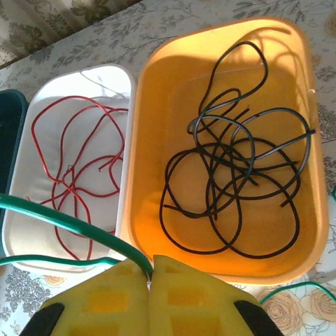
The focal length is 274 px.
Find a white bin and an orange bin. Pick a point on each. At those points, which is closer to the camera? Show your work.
White bin: at (115, 84), depth ~ 35.2 cm
Orange bin: at (157, 133), depth ~ 31.7 cm
Depths: 31.7 < 35.2
Answer: orange bin
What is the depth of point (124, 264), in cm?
8.4
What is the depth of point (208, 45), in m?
0.298
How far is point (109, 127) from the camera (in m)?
0.379
